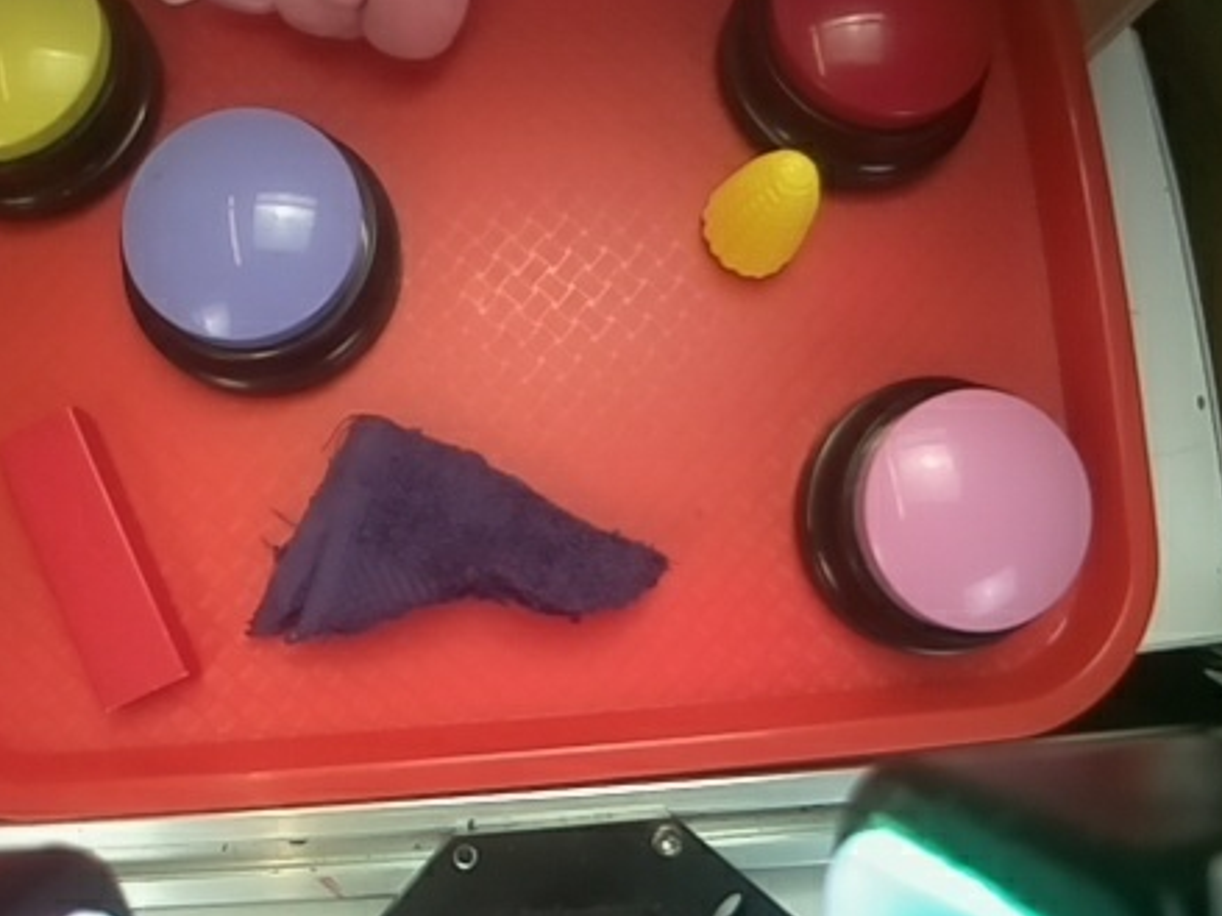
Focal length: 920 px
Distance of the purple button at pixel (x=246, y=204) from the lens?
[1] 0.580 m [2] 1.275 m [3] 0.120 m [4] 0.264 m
4
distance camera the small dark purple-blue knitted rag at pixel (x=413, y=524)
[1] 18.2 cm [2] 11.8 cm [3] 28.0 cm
3
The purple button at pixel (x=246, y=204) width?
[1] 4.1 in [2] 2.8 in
2
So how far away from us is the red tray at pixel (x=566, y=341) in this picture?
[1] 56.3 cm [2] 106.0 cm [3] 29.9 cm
3
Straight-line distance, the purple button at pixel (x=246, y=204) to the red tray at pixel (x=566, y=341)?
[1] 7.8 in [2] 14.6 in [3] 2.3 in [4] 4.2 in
4
